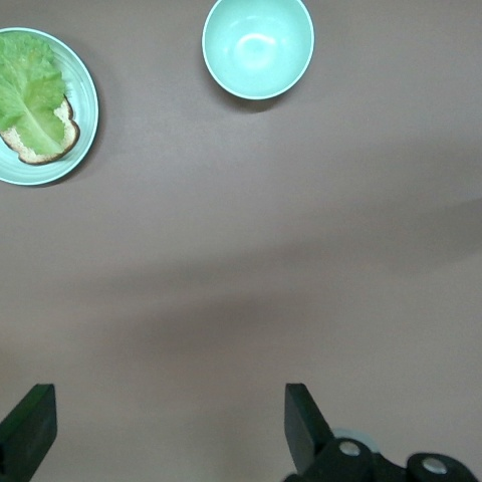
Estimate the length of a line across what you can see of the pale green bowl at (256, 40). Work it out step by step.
Actual size ~ 13.4 cm
Opposite edges: (203, 49), (312, 49)
Apparent size = 312 - 203 = 109 px
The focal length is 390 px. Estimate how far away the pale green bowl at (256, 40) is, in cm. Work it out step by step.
Depth = focal length * actual size / apparent size = 390 * 13.4 / 109 = 47.9 cm
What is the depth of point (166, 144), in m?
0.538
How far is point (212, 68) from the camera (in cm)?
48.9
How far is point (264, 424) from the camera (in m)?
0.607
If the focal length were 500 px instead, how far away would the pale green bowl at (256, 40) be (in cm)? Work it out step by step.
Depth = focal length * actual size / apparent size = 500 * 13.4 / 109 = 61.5 cm
